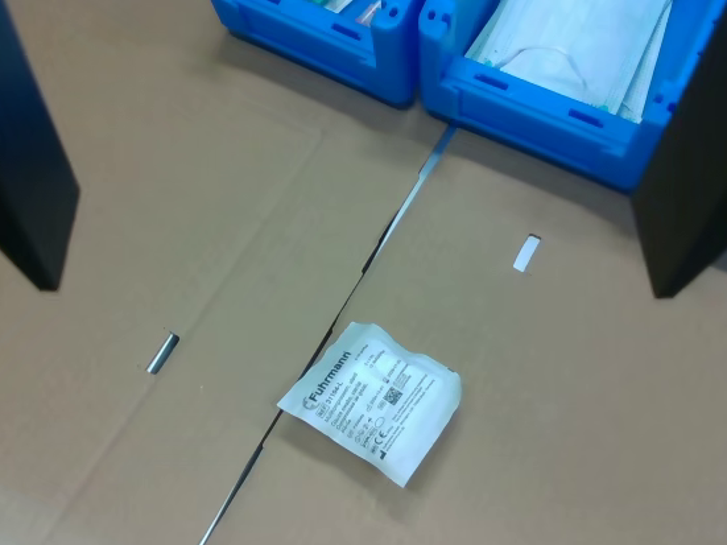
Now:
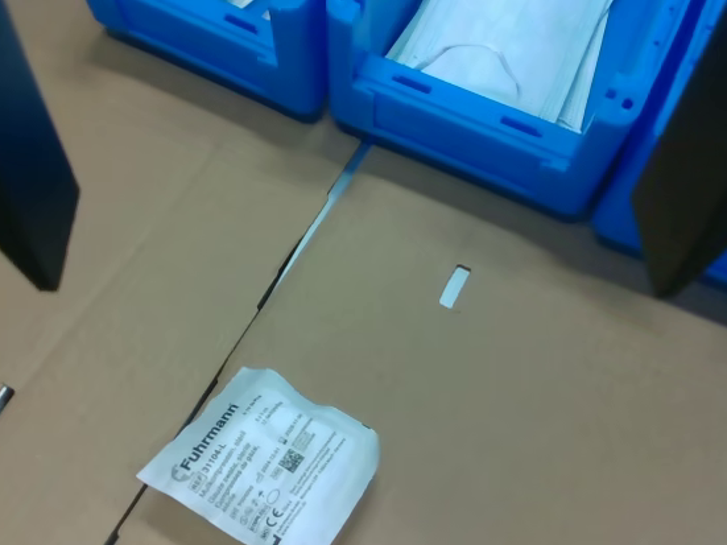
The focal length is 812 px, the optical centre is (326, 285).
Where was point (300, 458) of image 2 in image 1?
[399, 394]
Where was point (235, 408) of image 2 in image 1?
[348, 355]
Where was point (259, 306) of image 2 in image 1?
[363, 270]
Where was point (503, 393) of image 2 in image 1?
[565, 342]
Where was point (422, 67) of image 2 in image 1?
[501, 66]
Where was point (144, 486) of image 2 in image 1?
[280, 411]
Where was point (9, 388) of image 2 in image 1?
[175, 335]
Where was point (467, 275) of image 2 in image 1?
[538, 242]
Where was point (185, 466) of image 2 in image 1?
[312, 398]
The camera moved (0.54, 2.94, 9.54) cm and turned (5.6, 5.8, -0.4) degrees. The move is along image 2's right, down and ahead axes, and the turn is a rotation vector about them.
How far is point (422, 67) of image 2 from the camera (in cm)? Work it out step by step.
Same point in image 1: (501, 66)
Lens distortion: small
Corrected for the turn = (501, 66) rotated by (-5.6, -5.8, 0.4) degrees = (415, 153)
Disparity in y = 153 - 67 = 86 px
Pixels from centre = 153 - 285 = -132 px
Depth = (focal length × move down - pixels from centre × move ahead) / disparity = (812 × 2.94 - (-132) × 9.54) / 86 = (2387.28 - (-1259.28)) / 86 = 3646.56 / 86 = 42.4 cm
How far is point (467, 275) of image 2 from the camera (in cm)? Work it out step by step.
Same point in image 1: (538, 242)
Lens distortion: small
Corrected for the turn = (538, 242) rotated by (-5.6, -5.8, 0.4) degrees = (452, 323)
Disparity in y = 323 - 275 = 48 px
Pixels from centre = 323 - 285 = 38 px
Depth = (focal length × move down - pixels from centre × move ahead) / disparity = (812 × 2.94 - 38 × 9.54) / 48 = (2387.28 - 362.52) / 48 = 2024.76 / 48 = 42.2 cm
